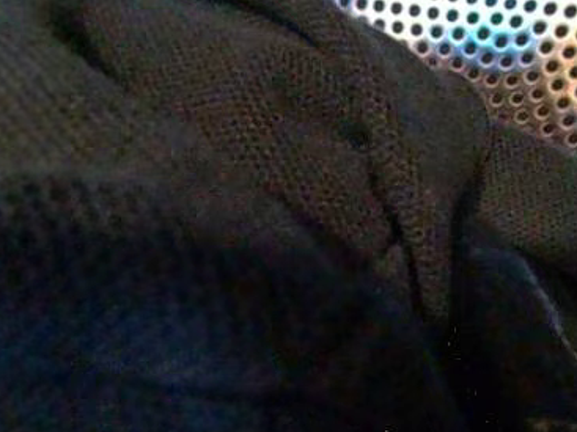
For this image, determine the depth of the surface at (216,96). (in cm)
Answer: About 6.4 centimeters from the camera.
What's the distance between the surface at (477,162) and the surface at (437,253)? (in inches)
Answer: About 1.4 inches.
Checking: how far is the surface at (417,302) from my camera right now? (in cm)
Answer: I'd say 6.9 centimeters.
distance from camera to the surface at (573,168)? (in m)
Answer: 0.110 meters, roughly.
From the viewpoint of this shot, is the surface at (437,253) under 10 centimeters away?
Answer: yes
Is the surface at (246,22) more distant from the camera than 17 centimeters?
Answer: no
